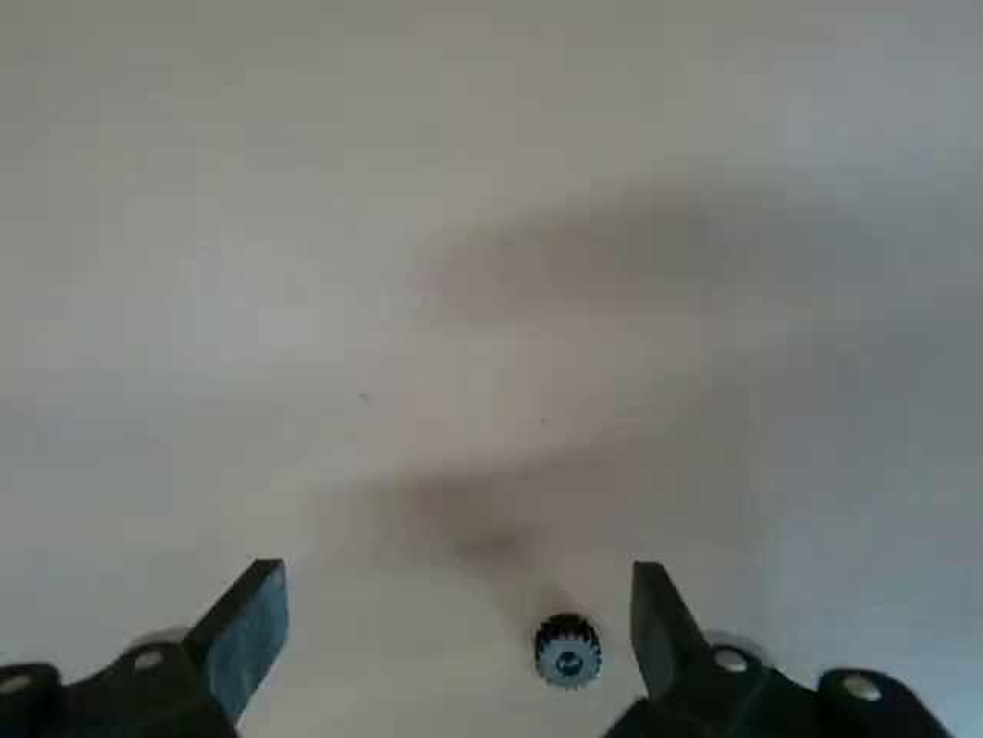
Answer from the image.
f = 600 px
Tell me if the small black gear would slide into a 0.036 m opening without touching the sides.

yep

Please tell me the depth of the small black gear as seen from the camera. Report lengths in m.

0.186 m

